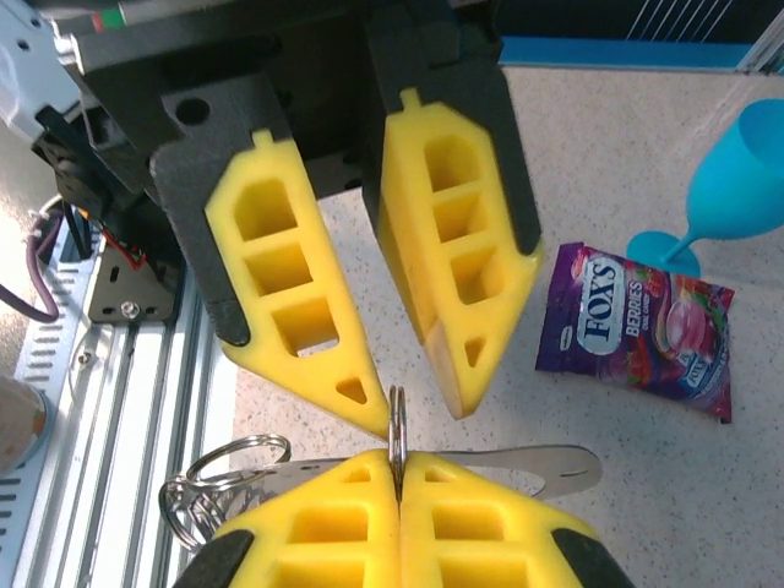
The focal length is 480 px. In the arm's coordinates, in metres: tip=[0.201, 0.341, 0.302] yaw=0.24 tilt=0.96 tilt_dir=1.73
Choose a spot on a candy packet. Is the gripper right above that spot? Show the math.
Candy packet: at (637, 325)
Spot straight below the gripper: (358, 534)
Error right in the image ≈ 0.232 m
Error up in the image ≈ 0.158 m
Image right, in the arm's axes = (cos(yaw), sin(yaw)) = (cos(0.24), sin(0.24)) = (0.971, 0.238)
Image up, in the arm's axes = (-sin(yaw), cos(yaw)) = (-0.238, 0.971)
Move = error right * image right + error up * image up = 0.232 * (0.971, 0.238) + 0.158 * (-0.238, 0.971) = (0.188, 0.209) m
Target = tip + move = (0.201, 0.341) + (0.188, 0.209) = (0.389, 0.550) m
Distance to move = sqrt(0.188^2 + 0.209^2) = 0.281 m
Lined up (within 0.02 m)? 0.281 >= 0.02, so no
